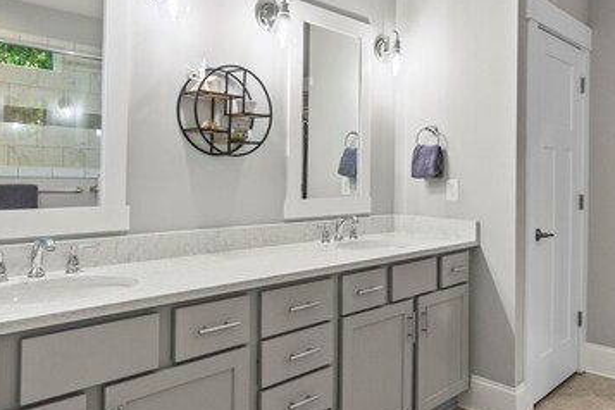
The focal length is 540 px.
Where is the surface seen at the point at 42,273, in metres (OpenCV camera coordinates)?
(-0.85, 0.22, 1.82)

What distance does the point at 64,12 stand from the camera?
1.93 meters

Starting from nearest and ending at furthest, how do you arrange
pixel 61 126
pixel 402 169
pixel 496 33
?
pixel 61 126, pixel 496 33, pixel 402 169

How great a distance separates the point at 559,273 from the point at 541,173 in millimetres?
643

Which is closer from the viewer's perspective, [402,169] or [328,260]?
[328,260]

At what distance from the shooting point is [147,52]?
2.13 meters

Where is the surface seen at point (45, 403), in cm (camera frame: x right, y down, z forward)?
(-63, 48, 139)

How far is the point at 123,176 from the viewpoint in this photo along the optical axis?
2.06 meters

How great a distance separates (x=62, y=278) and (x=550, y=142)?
8.02 feet

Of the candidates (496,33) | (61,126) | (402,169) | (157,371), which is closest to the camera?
(157,371)

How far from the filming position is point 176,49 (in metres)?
2.21

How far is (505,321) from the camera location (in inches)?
105

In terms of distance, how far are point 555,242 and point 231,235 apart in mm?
1853

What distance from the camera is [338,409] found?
2.12 m

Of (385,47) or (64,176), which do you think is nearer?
(64,176)

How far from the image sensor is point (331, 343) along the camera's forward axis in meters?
2.07

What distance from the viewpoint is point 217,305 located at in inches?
67.1

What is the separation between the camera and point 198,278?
178 cm

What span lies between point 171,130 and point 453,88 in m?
1.53

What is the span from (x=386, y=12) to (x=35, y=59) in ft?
6.37

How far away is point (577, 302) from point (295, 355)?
217 cm

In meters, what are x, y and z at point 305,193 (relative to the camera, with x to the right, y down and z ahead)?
(0.00, -0.06, 2.71)

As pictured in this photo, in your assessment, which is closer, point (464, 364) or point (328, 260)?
point (328, 260)
